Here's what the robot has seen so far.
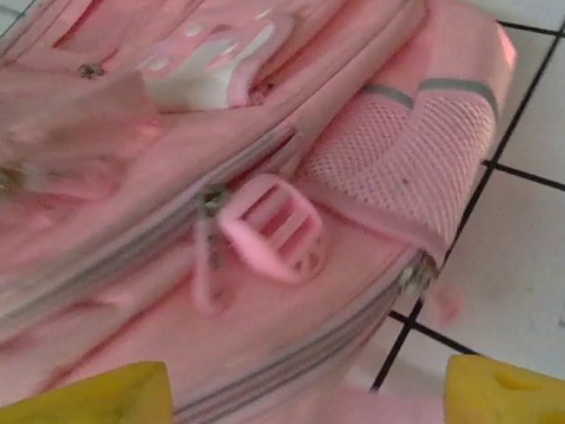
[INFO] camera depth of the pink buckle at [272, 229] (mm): 191
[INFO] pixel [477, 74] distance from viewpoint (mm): 254
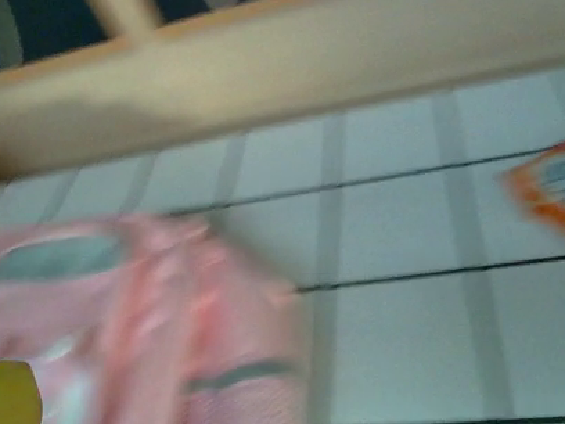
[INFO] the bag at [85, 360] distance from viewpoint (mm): 304
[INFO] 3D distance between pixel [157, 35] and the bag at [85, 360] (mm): 331
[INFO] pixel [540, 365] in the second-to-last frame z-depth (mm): 248
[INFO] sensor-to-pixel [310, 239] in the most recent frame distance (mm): 420
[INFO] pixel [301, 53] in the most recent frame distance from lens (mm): 514
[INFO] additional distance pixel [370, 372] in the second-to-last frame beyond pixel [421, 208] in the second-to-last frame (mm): 54
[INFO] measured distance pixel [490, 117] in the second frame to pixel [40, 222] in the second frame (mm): 440
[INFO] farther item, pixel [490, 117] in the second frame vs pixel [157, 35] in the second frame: pixel [157, 35] in the second frame
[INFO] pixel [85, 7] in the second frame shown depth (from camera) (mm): 509
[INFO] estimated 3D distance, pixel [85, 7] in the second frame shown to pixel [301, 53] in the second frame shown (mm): 209
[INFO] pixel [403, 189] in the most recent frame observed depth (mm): 424
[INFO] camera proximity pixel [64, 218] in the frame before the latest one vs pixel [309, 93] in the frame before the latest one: pixel [64, 218] in the frame before the latest one
